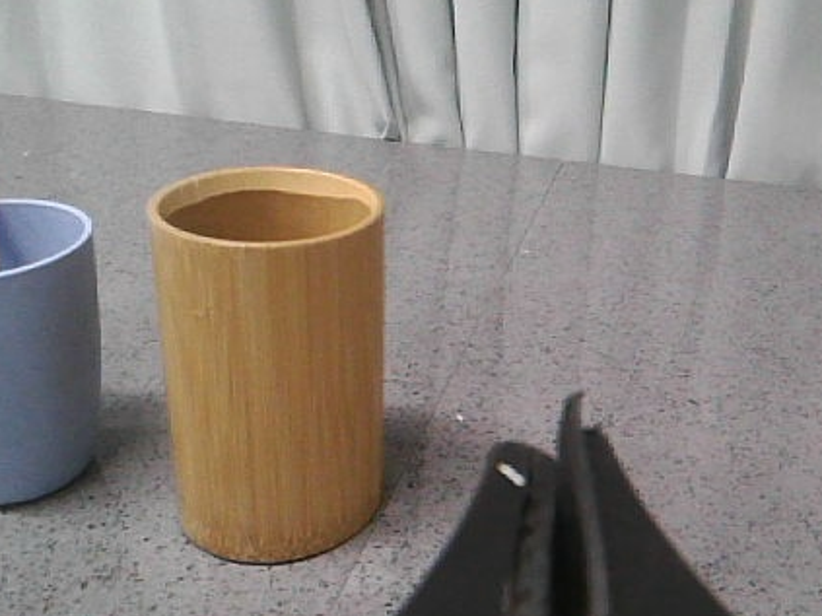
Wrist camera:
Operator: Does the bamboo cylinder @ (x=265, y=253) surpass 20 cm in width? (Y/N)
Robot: N
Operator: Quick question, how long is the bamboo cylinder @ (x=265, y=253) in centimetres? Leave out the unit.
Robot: 15.0
